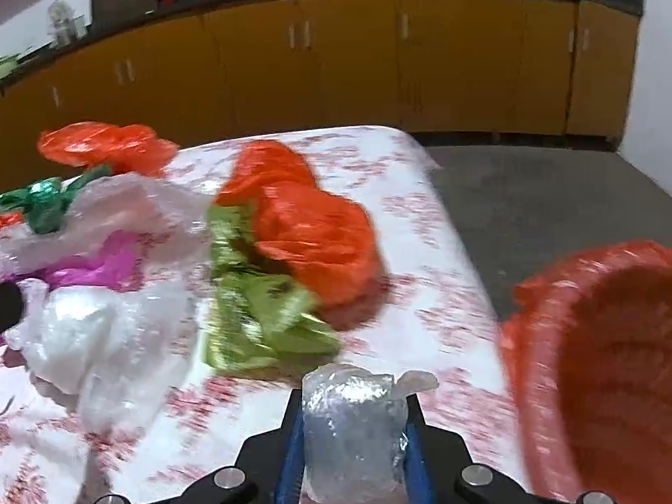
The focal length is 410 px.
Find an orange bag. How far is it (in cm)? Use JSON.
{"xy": [305, 226], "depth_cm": 20.0}
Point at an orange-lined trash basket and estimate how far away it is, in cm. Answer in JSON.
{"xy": [665, 383], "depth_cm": 27.1}
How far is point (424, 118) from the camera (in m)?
1.57
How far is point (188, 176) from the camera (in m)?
0.38
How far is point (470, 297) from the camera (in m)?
0.22
